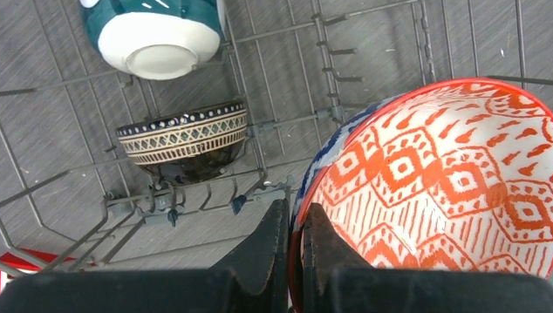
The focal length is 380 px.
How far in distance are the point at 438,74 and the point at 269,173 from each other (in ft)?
0.718

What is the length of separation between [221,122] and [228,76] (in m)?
0.128

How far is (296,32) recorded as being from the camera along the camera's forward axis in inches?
15.76

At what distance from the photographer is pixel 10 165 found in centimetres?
44.8

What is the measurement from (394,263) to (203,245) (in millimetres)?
333

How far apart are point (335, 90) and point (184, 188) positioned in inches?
8.14

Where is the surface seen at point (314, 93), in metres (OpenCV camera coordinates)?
(0.042, -0.069, 0.415)

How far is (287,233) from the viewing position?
10.4 cm

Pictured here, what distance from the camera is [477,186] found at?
0.554 feet

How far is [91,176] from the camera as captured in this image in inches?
17.64

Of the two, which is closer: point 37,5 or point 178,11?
point 178,11

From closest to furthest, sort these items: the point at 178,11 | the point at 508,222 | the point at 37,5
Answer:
the point at 508,222 < the point at 178,11 < the point at 37,5

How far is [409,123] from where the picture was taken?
0.524 feet

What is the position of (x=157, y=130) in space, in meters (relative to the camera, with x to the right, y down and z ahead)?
(-0.088, -0.019, 0.287)

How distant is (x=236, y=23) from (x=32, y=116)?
249mm

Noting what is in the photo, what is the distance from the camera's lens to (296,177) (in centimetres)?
44.0

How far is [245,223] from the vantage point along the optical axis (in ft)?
1.498

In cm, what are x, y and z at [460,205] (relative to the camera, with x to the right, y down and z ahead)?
(8.7, 2.3, 17.2)

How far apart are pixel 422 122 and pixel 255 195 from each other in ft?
0.720

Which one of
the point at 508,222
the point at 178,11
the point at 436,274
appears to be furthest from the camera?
the point at 178,11

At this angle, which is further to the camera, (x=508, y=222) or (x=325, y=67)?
(x=325, y=67)

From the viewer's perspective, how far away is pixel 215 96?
42.1 cm

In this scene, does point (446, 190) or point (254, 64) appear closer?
point (446, 190)
